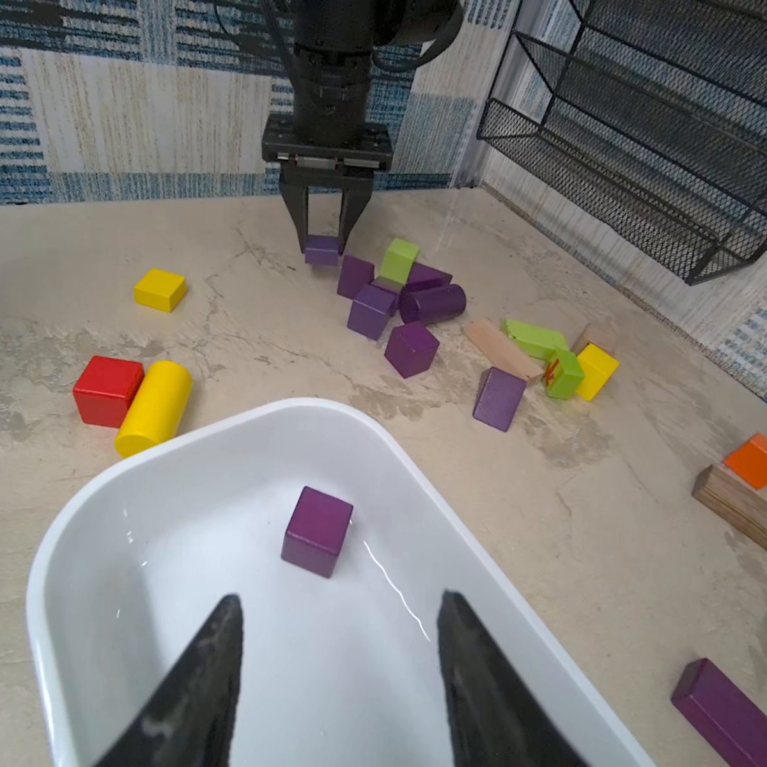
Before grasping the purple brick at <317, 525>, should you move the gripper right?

No

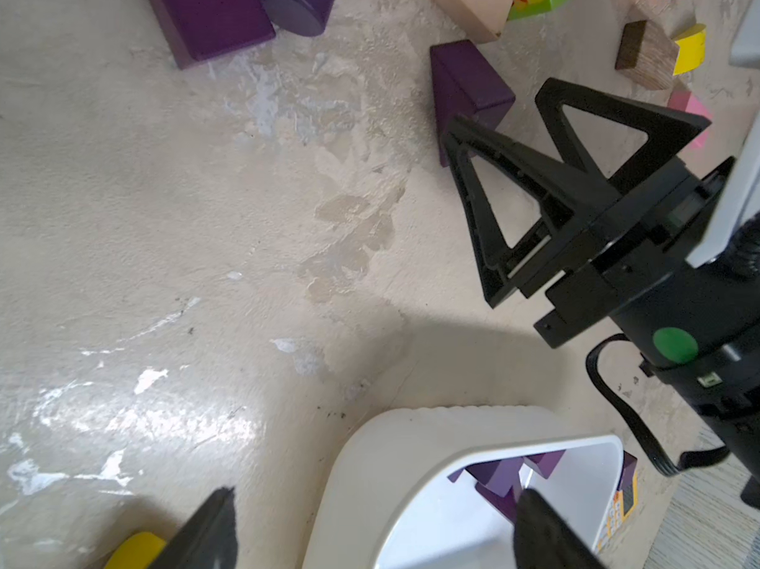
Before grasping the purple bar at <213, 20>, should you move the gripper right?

No

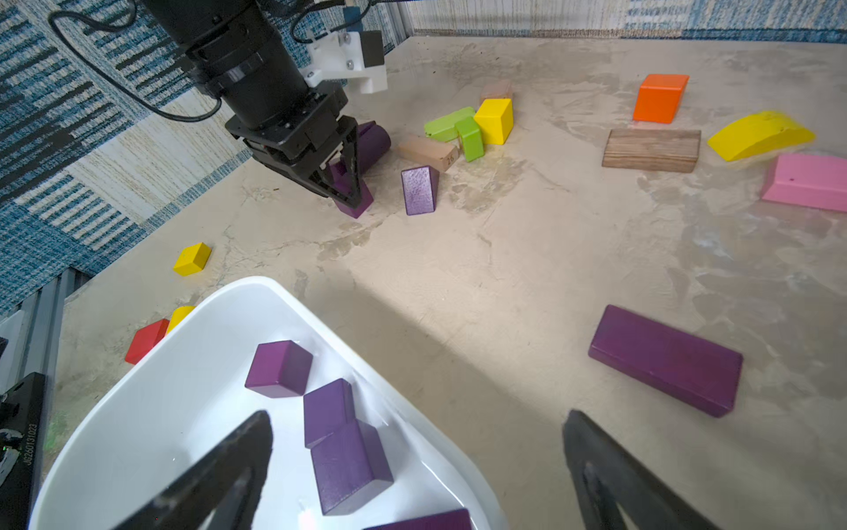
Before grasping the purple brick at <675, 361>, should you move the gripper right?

Yes

